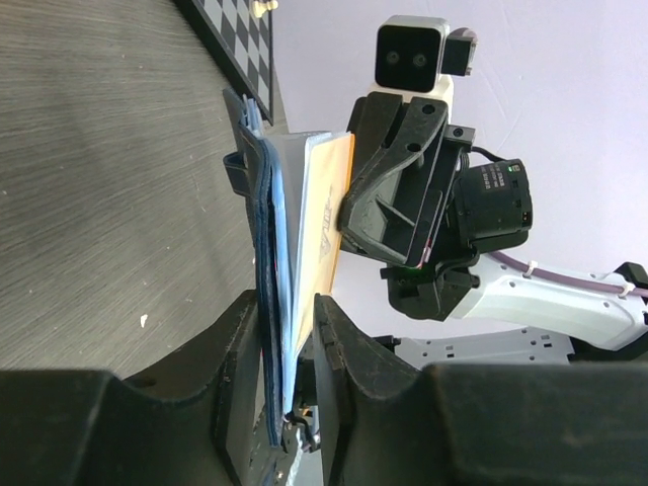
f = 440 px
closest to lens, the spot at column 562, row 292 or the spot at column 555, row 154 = spot at column 562, row 292
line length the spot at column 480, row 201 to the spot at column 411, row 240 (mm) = 109
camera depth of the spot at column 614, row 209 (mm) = 763
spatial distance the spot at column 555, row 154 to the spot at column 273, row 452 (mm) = 635
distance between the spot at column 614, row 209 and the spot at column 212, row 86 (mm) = 683
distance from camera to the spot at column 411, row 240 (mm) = 264
